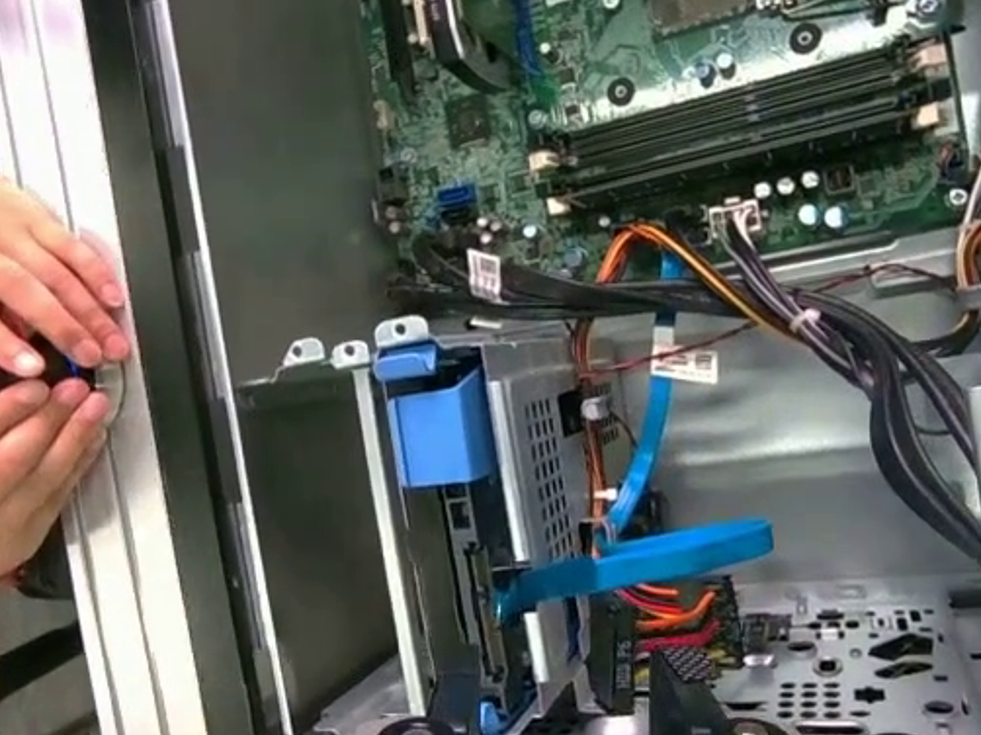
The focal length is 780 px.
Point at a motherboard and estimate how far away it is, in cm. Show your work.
Location: (595, 67)
Endpoints: (374, 89), (954, 89)
Size in pixels = 954 - 374 = 580 px
Real size: about 24.9 cm
Distance from the camera = focal length * real size / size in pixels = 780 * 24.9 / 580 = 33.5 cm
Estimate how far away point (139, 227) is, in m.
0.230
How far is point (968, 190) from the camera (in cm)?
28.5
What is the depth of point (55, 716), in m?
1.373
